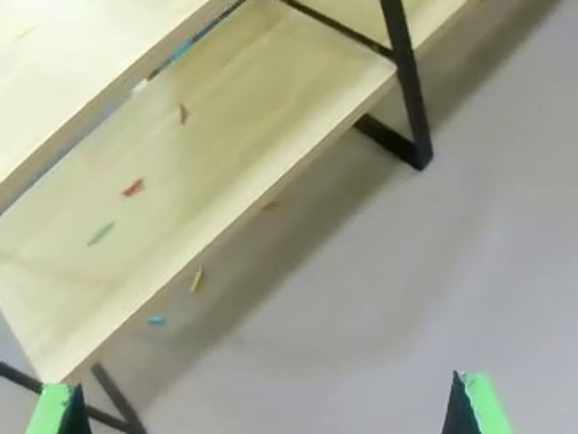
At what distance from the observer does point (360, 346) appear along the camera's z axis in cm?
59.7

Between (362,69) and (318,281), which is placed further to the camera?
(318,281)

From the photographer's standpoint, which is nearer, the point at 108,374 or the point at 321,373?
the point at 321,373

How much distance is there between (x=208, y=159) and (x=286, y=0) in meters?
0.200

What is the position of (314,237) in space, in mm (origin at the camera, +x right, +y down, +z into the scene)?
(27, 21, 669)

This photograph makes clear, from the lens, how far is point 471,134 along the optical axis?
675mm

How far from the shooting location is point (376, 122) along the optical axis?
71.0cm

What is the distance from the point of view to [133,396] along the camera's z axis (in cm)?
63.5

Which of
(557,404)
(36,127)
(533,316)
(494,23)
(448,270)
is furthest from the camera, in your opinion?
(494,23)

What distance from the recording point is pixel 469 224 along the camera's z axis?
625 millimetres

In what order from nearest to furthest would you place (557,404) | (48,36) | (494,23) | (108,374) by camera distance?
(48,36), (557,404), (108,374), (494,23)

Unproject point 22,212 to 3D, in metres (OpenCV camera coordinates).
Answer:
(-0.260, -0.005, 0.587)

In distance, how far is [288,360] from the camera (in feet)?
2.001

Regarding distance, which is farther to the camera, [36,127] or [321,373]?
[321,373]

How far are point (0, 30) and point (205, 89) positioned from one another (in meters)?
0.214

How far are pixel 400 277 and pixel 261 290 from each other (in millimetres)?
143

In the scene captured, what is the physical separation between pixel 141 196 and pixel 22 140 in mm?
196

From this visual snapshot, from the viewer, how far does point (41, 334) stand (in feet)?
1.667

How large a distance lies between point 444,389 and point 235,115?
0.311 meters

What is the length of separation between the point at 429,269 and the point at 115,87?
0.370 metres

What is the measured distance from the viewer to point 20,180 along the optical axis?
0.357 metres

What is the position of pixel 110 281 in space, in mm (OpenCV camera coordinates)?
(-148, 53, 516)

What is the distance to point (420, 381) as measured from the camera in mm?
565
